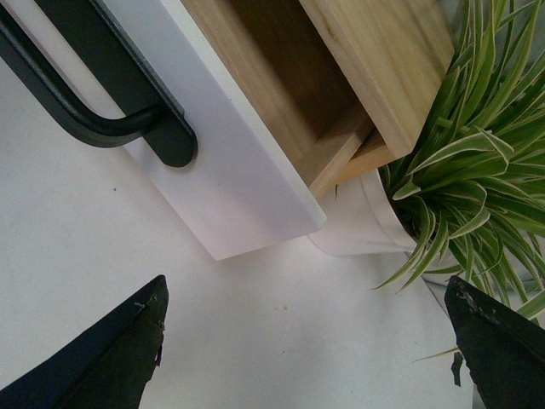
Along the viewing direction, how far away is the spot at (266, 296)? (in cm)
36.8
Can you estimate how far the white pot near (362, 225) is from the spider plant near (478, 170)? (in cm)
12.5
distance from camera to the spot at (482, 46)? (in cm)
27.4
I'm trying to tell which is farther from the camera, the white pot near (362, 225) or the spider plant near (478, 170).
white pot
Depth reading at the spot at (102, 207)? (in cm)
27.9
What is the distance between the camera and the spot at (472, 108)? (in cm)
28.5
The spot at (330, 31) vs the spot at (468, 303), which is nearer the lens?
spot at (468, 303)
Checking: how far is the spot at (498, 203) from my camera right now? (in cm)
30.4
